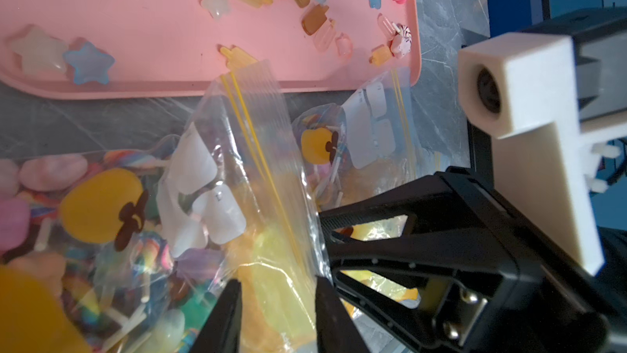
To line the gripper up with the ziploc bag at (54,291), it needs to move three inches left.
